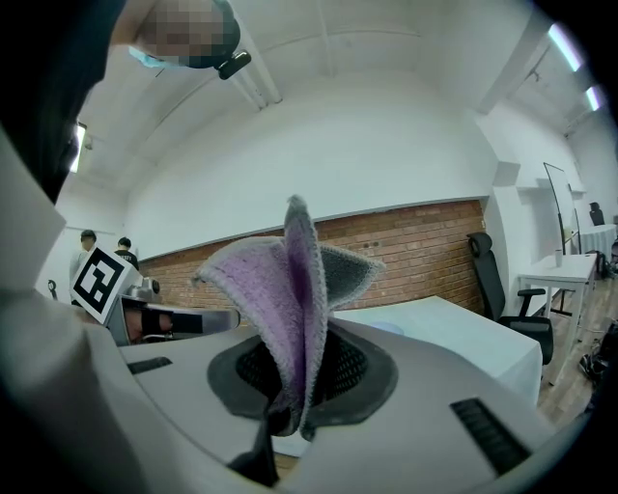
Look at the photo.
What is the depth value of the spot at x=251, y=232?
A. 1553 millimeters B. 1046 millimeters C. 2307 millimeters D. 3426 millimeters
B.
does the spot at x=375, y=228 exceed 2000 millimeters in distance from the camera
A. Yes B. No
B.
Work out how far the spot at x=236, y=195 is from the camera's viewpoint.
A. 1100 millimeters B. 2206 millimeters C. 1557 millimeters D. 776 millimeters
A.
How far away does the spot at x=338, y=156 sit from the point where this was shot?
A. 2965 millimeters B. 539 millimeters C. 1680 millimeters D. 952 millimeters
D.
